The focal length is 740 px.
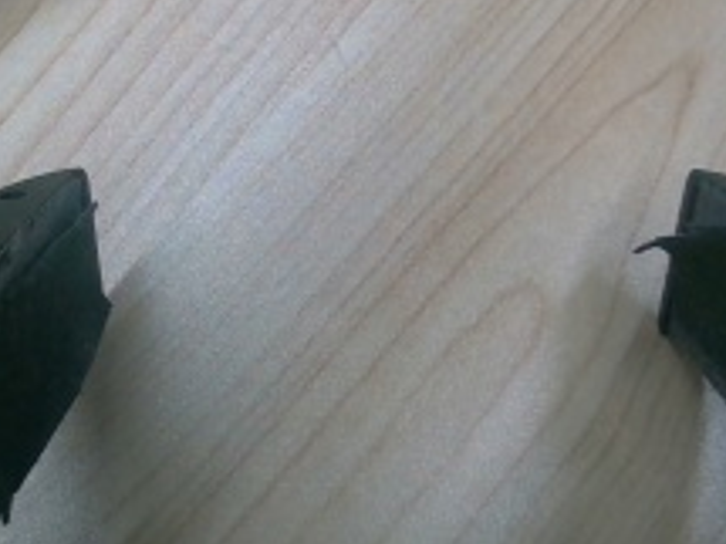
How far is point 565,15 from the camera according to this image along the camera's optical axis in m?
0.123

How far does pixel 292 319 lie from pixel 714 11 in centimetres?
8.9

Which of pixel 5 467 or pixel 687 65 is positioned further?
pixel 687 65

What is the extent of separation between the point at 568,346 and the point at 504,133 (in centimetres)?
3.4

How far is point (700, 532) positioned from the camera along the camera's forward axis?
0.095 meters

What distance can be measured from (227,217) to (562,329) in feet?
0.164

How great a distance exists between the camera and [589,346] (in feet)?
0.337

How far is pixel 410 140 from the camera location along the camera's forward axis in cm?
11.3

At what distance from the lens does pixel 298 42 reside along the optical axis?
0.119 m

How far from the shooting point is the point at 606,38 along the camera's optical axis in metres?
0.122

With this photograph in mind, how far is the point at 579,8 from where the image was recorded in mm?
124

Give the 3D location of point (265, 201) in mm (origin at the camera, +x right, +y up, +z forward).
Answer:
(-15, 11, 108)

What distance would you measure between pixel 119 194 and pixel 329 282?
0.112ft

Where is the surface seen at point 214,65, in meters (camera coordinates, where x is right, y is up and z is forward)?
(-0.024, 0.034, 0.117)

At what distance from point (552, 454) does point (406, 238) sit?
3.5cm

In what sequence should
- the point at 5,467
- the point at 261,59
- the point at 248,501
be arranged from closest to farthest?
the point at 5,467
the point at 248,501
the point at 261,59

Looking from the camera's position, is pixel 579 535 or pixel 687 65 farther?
pixel 687 65

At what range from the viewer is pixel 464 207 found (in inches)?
4.31

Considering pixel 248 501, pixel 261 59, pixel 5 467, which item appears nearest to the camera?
pixel 5 467

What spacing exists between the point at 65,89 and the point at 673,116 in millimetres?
97

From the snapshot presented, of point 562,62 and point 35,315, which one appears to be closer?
point 35,315

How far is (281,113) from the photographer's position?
0.114 metres

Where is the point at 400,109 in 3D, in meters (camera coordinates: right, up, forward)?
(0.006, 0.026, 0.115)
